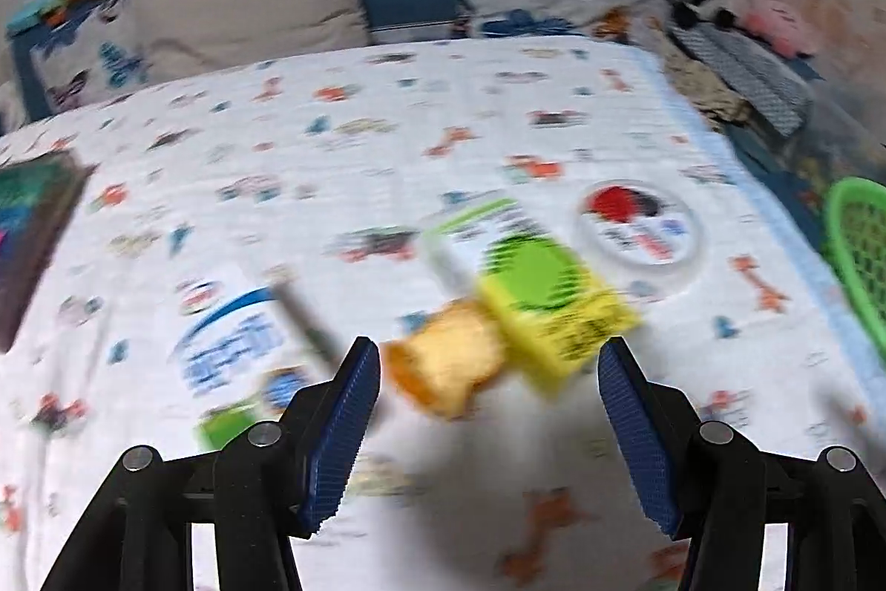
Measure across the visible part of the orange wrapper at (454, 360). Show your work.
Actual size ≈ 5.5 cm
Edge pixels: (400, 395), (501, 331)
Apparent size = √((501 − 400)² + (395 − 331)²) = 120 px
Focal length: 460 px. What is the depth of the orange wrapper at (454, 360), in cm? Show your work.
Depth = focal length × actual size ÷ apparent size = 460 × 5.5 ÷ 120 = 21.1 cm
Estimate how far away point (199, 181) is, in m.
0.322
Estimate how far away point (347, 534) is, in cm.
16.0
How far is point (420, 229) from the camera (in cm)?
29.4
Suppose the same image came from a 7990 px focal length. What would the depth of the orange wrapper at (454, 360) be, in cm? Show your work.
Depth = focal length × actual size ÷ apparent size = 7990 × 5.5 ÷ 120 = 366.2 cm
